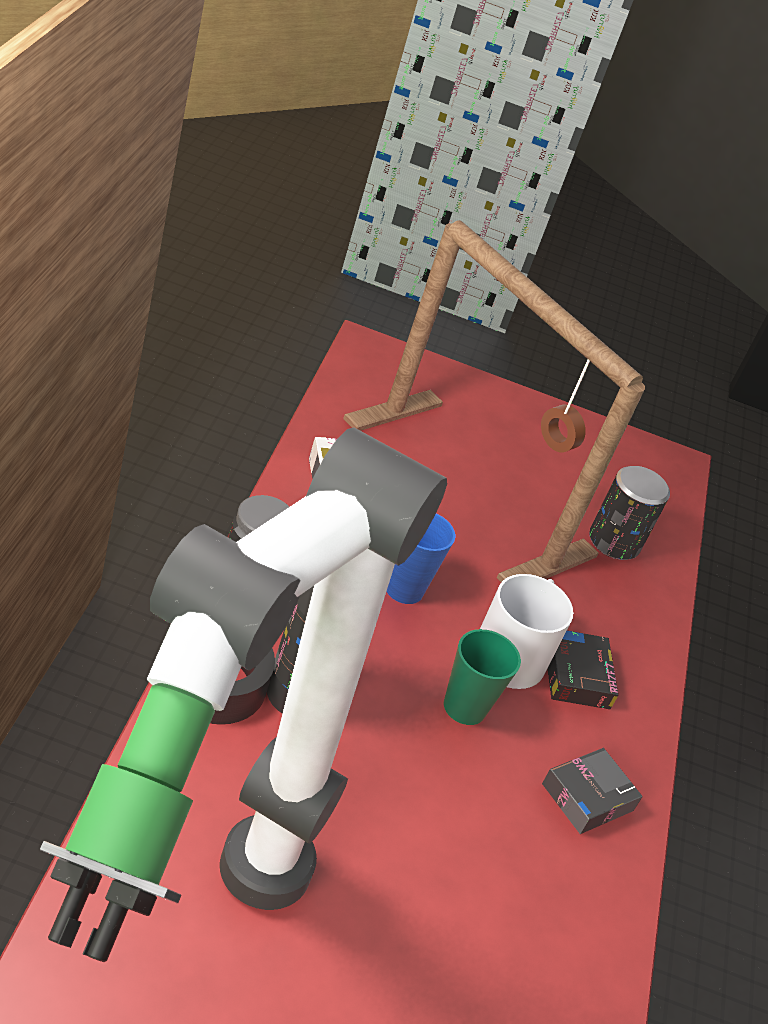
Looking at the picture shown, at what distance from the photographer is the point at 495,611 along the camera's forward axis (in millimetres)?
1593

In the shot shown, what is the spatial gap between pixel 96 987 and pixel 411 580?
0.615 m

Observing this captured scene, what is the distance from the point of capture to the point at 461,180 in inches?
133.40

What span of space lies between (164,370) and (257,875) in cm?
197.9

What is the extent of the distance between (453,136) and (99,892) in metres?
2.423

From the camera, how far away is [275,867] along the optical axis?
131.2 cm

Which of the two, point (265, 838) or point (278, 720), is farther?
point (278, 720)

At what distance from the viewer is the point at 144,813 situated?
2.774ft

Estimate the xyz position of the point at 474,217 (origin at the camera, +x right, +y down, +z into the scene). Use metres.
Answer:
(0.224, -0.730, 3.439)

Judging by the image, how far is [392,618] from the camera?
1.663 metres

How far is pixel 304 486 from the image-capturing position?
1798 millimetres

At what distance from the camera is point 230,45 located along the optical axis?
3.945m

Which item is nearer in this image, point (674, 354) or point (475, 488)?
point (475, 488)

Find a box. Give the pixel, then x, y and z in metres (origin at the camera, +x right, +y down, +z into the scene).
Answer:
(583, 671), at (0.236, 0.188, 1.640)

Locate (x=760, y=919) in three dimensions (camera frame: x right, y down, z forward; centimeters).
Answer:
(66.1, 71.6, 243.8)

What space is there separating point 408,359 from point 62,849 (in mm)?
1126

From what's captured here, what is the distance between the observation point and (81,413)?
2030mm

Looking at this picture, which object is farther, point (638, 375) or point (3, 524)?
point (3, 524)
